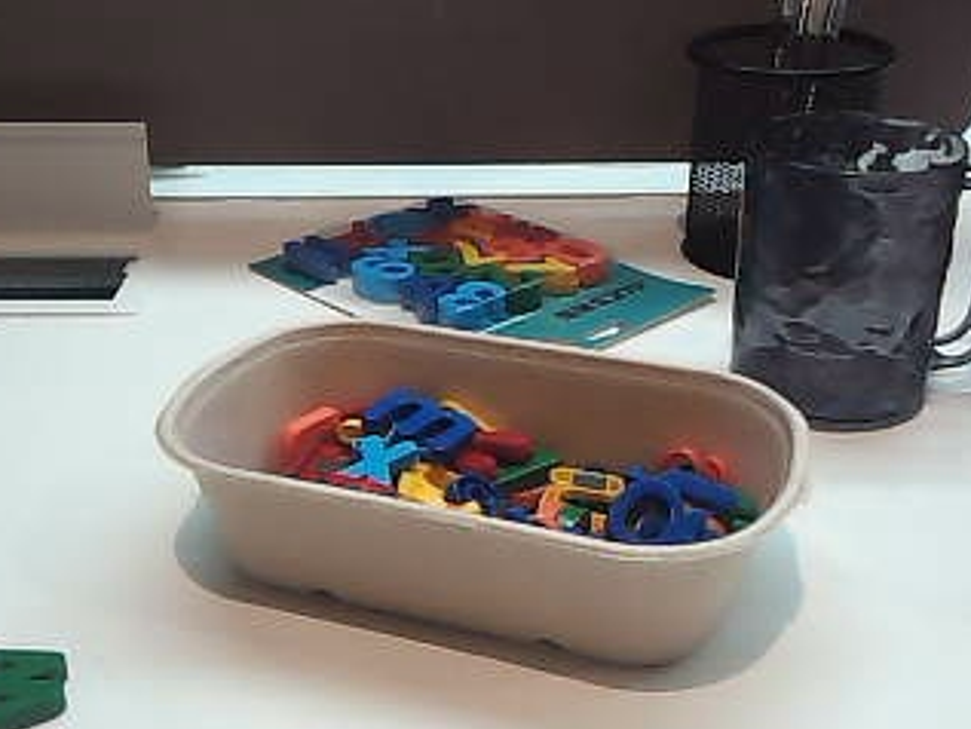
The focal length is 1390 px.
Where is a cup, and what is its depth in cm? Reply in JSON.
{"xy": [853, 194], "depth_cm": 46.1}
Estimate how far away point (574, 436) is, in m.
0.452
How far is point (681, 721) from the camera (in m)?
0.360
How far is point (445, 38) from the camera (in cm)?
69.1
